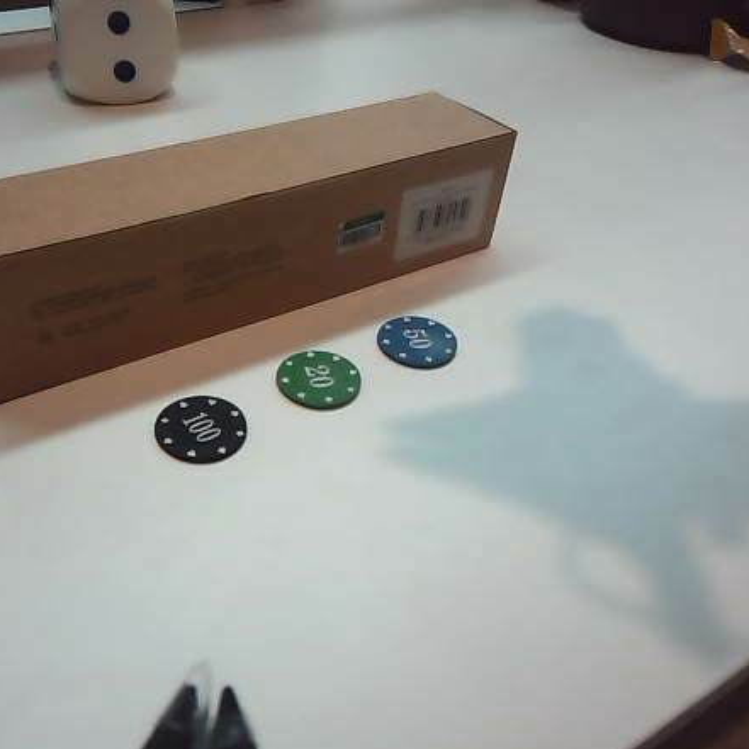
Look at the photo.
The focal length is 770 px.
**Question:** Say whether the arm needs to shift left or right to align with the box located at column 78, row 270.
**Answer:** Left

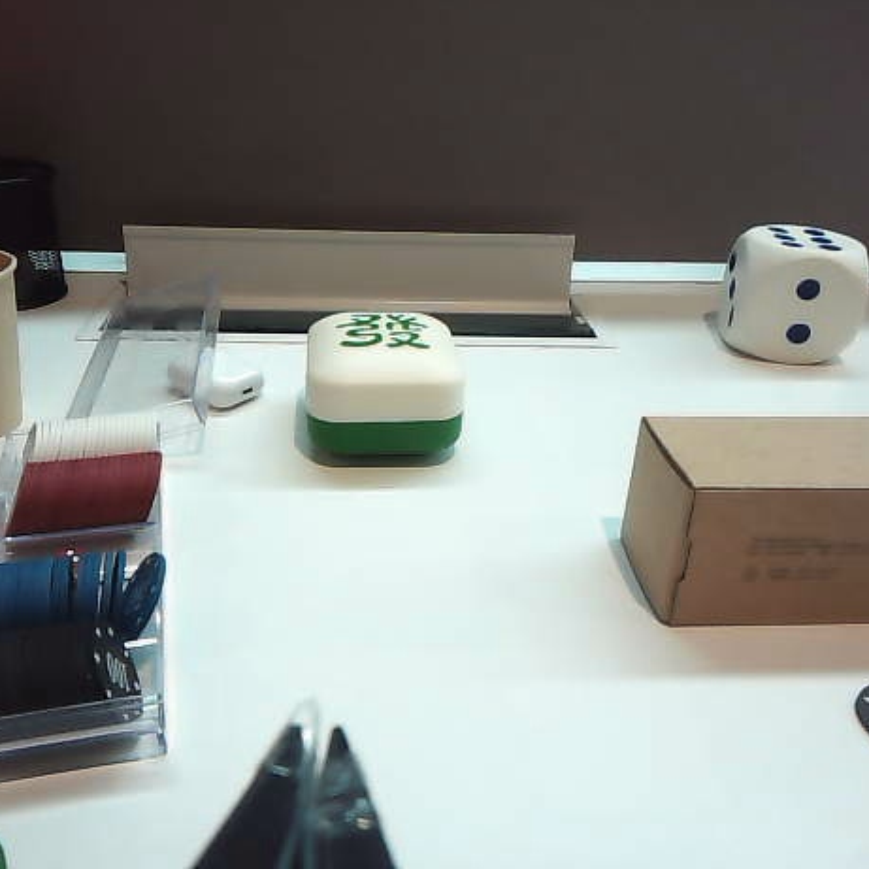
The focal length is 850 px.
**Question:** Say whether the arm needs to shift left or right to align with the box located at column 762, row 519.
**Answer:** Right

